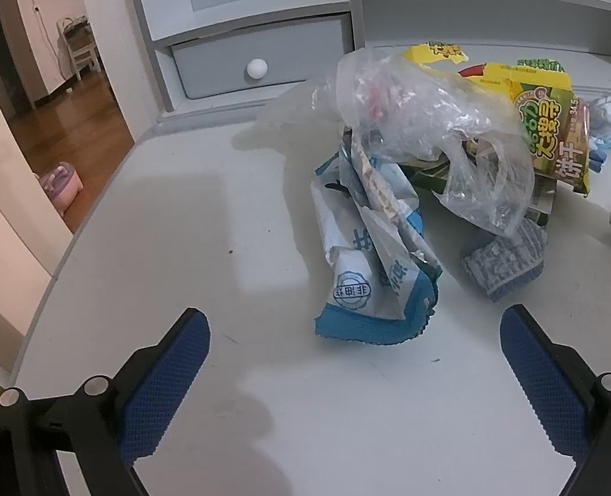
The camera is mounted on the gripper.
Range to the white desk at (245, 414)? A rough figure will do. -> It's 17 cm away.
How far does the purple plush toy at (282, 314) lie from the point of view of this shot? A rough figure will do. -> I can't spot any purple plush toy.
